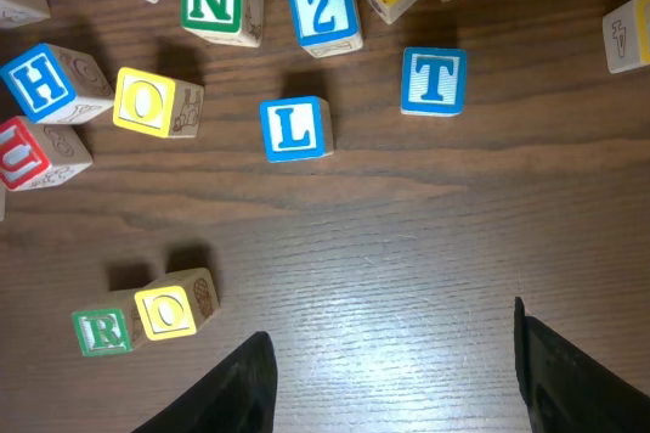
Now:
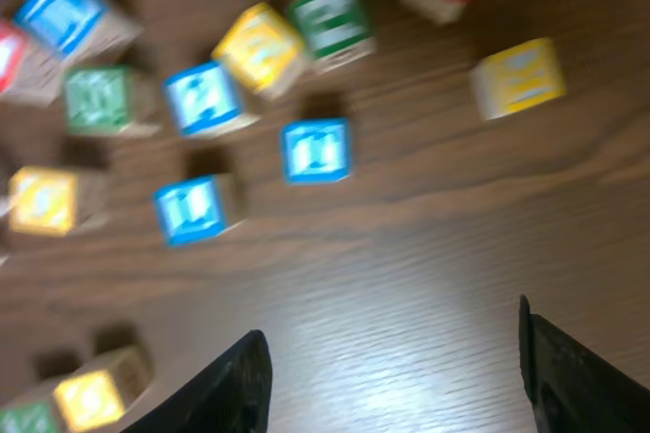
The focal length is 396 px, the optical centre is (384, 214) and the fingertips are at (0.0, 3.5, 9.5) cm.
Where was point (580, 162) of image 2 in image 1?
out of view
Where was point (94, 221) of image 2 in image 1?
[184, 134]
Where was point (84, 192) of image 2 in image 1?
[179, 102]
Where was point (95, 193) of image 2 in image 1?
[189, 105]
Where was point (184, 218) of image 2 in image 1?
[283, 136]
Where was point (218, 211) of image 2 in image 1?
[317, 134]
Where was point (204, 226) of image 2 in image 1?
[303, 148]
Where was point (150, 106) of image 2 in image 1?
[256, 16]
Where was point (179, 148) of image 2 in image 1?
[278, 67]
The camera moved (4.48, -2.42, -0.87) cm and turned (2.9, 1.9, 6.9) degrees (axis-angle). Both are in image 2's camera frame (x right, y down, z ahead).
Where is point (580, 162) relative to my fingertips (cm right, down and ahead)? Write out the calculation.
Match in image 1: out of view, so can't triangulate
Depth ≈ 23.5 cm
Right of the camera = (x − centre x) × depth / focal length = (580 − 384) × 23.5 / 396 = 11.6 cm
Down from the camera = (y − centre y) × depth / focal length = (162 − 214) × 23.5 / 396 = -3.1 cm
Offset = (right, down, depth) − fingertips = (11.6, -3.1, 23.5) − (0.0, 3.5, 9.5) = (11.6, -6.6, 14.0) cm
Would closing now pinch that exact spot? no
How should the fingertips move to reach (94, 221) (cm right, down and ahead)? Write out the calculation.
Match in image 1: (184, 134)
Lens distortion: small
Corrected for the turn = (184, 134) rotated by (-2.9, -1.9, -6.9) degrees = (162, 179)
Shift in x = 162 − 94 = 68 px
Pixels from centre = 162 − 384 = -222 px
Depth = (focal length × move right − pixels from centre × move ahead) / shift = (396 × 4.48 − (-222) × (-0.87)) / 68 = (1774.08 − 193.14) / 68 = 1580.94 / 68 = 23.2 cm
Right of the camera ≈ -17.3 cm
Down from the camera ≈ 0.4 cm
Offset = (right, down, depth) − fingertips = (-17.3, 0.4, 23.2) − (0.0, 3.5, 9.5) = (-17.3, -3.1, 13.7) cm
Would closing now pinch that exact spot? no
